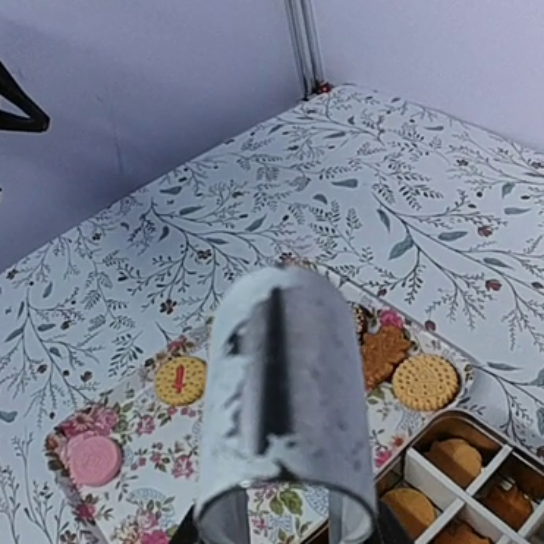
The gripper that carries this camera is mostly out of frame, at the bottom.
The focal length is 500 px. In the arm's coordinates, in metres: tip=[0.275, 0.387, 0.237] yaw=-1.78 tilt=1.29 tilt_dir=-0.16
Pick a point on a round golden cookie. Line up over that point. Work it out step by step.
Round golden cookie: pixel (425, 383)
Spot straight below the gripper: (290, 522)
Gap right in the image: about 0.066 m
Gap up in the image: about 0.168 m
Image right, in the arm's axes = (cos(yaw), sin(yaw)) = (cos(-1.78), sin(-1.78)) = (-0.208, -0.978)
Image up, in the arm's axes = (-sin(yaw), cos(yaw)) = (0.978, -0.208)
Move = gap right * image right + gap up * image up = 0.066 * (-0.208, -0.978) + 0.168 * (0.978, -0.208) = (0.151, -0.099) m
Target = tip + move = (0.275, 0.387) + (0.151, -0.099) = (0.426, 0.288) m
Length of the move = sqrt(0.151^2 + (-0.099)^2) = 0.181 m
Lined up before moving (within 0.02 m)? 0.181 >= 0.02, so no
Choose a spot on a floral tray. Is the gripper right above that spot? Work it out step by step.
Floral tray: pixel (132, 515)
Spot straight below the gripper: (290, 522)
Gap right in the image: about -0.155 m
Gap up in the image: about 0.088 m
Image right, in the arm's axes = (cos(yaw), sin(yaw)) = (cos(-1.78), sin(-1.78)) = (-0.208, -0.978)
Image up, in the arm's axes = (-sin(yaw), cos(yaw)) = (0.978, -0.208)
Move = gap right * image right + gap up * image up = -0.155 * (-0.208, -0.978) + 0.088 * (0.978, -0.208) = (0.118, 0.133) m
Target = tip + move = (0.275, 0.387) + (0.118, 0.133) = (0.393, 0.520) m
Length of the move = sqrt(0.118^2 + 0.133^2) = 0.178 m
Lined up (within 0.02 m)? 0.178 >= 0.02, so no
